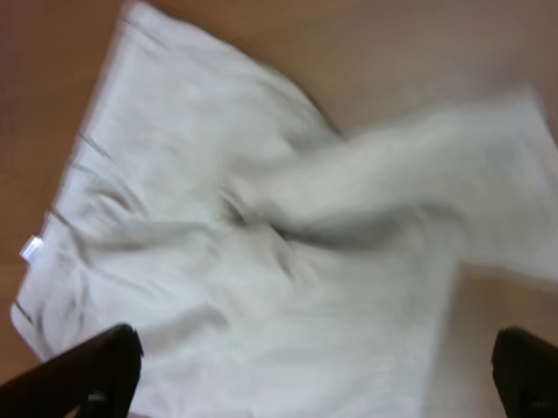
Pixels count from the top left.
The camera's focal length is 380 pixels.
the pale cloth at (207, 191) left-right offset from the fingertips	119 millimetres left
approach-axis distance from fingertips to the pale cloth	303 millimetres
